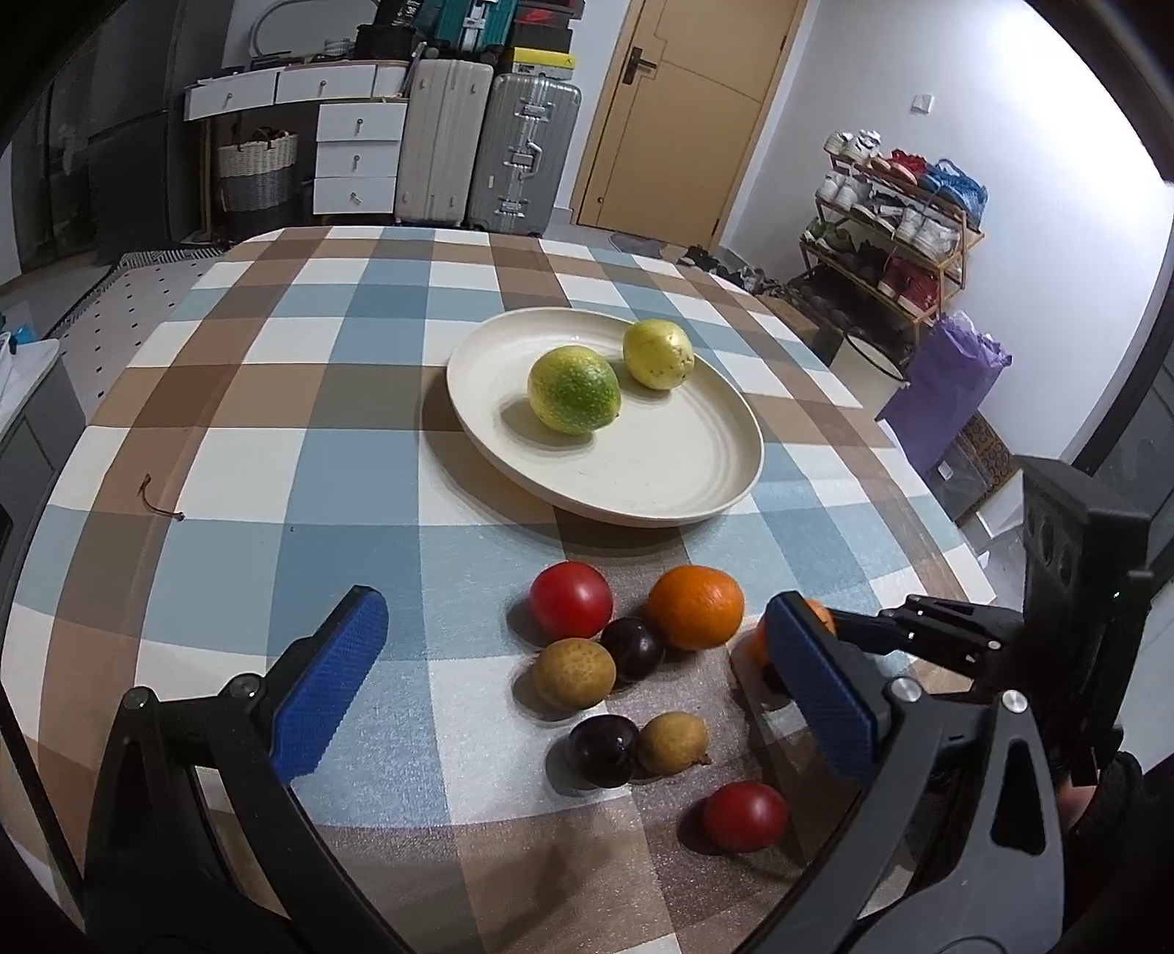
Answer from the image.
Which is the wider of the two in real life, the green citrus near (x=572, y=389) or the yellow fruit near (x=572, y=671)? -> The green citrus.
In the photo, compared with the cream plate near (x=679, y=455), is the yellow fruit near (x=572, y=671) down or up? -> Down.
Image-space vertical direction of the green citrus near (x=572, y=389) relative to the yellow fruit near (x=572, y=671): up or down? -> Up.
The red tomato near (x=569, y=594) doesn't move. Which direction in the frame, up or down, does the green citrus near (x=572, y=389) have to travel to reach it? -> Down.
to bring the cream plate near (x=679, y=455) to the yellow fruit near (x=572, y=671), closer to camera or farther from camera? -> Closer.
If the robot picked up the green citrus near (x=572, y=389) and set it down at the yellow fruit near (x=572, y=671), would the object move farther from the camera or closer to the camera? -> Closer.
